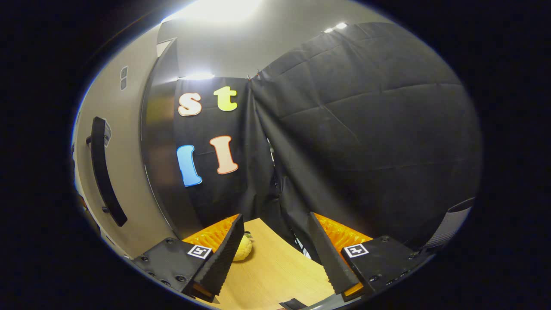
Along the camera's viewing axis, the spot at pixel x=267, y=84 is 98 cm out.
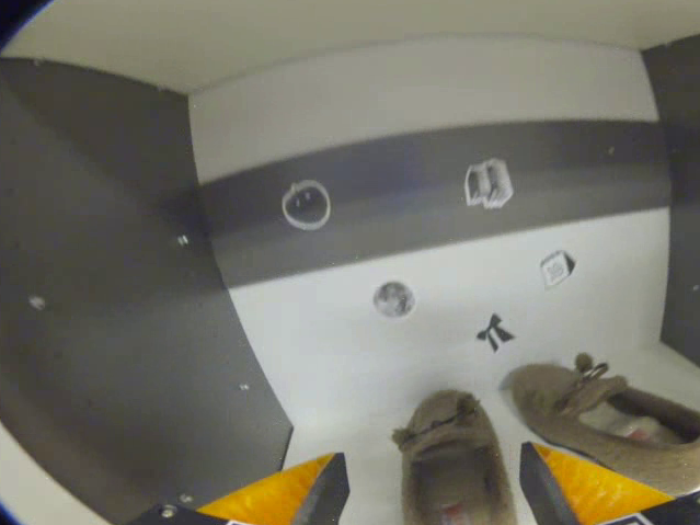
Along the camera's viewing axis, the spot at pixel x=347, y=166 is 33 cm out.
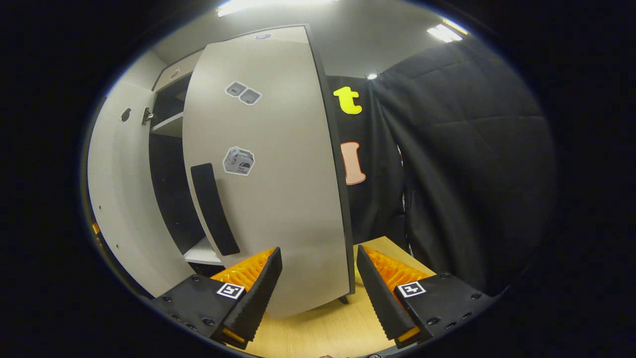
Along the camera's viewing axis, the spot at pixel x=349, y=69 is 106 cm out.
